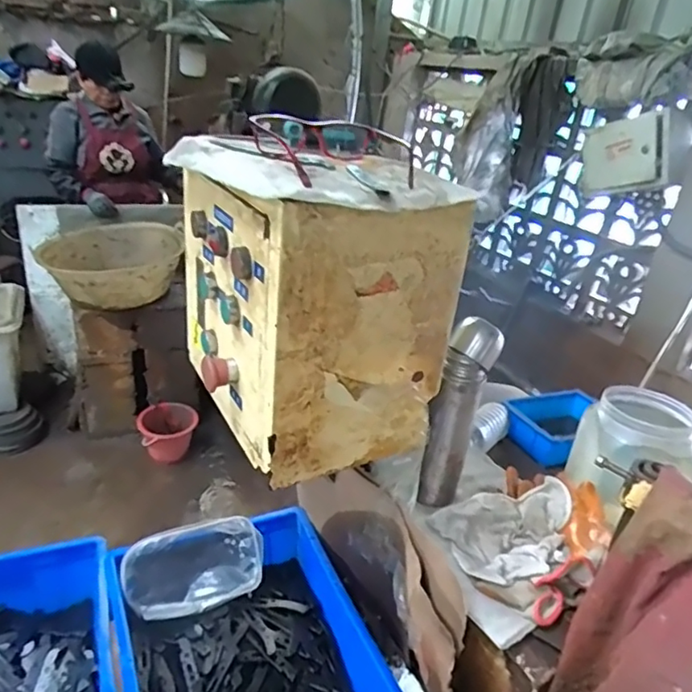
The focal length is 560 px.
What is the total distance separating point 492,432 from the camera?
0.866m

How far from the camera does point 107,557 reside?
2.591 feet

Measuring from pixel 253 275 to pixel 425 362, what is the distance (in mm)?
204

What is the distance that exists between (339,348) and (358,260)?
0.086 m

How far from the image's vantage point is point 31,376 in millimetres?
2196

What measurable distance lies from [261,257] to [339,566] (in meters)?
0.546

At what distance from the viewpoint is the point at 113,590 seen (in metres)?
0.767

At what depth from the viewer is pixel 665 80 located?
2.217 metres

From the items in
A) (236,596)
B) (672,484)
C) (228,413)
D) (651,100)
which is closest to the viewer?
(672,484)

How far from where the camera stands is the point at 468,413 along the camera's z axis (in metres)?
0.704

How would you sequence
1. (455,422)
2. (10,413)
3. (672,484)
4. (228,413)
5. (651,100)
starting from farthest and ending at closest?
1. (651,100)
2. (10,413)
3. (455,422)
4. (228,413)
5. (672,484)

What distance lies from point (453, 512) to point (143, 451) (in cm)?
158.9

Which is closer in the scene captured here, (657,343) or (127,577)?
(127,577)

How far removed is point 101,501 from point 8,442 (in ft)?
1.542

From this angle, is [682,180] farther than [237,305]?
Yes

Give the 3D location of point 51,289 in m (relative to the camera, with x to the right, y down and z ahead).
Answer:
(-1.180, -0.228, 2.245)

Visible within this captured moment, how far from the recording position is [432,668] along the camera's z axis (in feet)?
1.866

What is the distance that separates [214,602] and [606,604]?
0.525 meters

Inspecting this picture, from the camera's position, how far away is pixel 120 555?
791 mm

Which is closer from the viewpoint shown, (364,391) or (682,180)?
(364,391)

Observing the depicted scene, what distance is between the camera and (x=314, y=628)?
2.628 ft

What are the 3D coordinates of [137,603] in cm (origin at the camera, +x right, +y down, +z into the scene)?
(-28.5, 35.2, 76.6)

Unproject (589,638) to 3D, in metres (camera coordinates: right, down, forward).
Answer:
(0.230, 0.276, 0.528)
